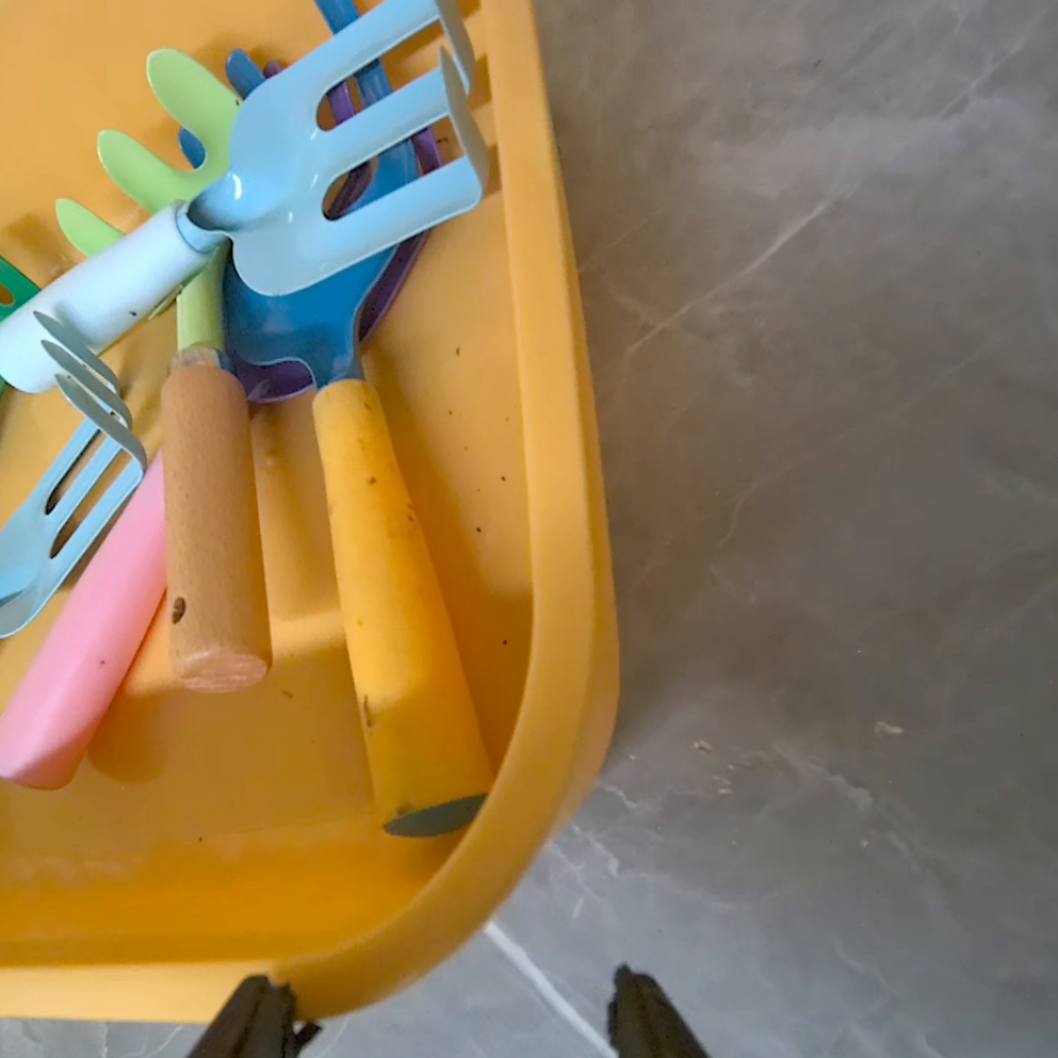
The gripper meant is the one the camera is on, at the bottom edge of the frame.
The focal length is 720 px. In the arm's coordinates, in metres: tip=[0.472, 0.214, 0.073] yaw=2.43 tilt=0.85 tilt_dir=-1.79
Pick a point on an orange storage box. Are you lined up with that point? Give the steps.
Orange storage box: pixel (211, 863)
Where the gripper would land, going straight down: (577, 942)
Error right in the picture: about -0.092 m
Error up in the picture: about 0.012 m
Picture right, in the arm's axes = (cos(yaw), sin(yaw)) = (cos(2.43), sin(2.43)) = (-0.757, 0.653)
Picture up, in the arm's axes = (-sin(yaw), cos(yaw)) = (-0.653, -0.757)
Move = error right * picture right + error up * picture up = -0.092 * (-0.757, 0.653) + 0.012 * (-0.653, -0.757) = (0.062, -0.069) m
Target = tip + move = (0.472, 0.214) + (0.062, -0.069) = (0.534, 0.145) m
Distance to move = sqrt(0.062^2 + (-0.069)^2) = 0.093 m
Lined up (within 0.02 m)? 0.093 >= 0.02, so no
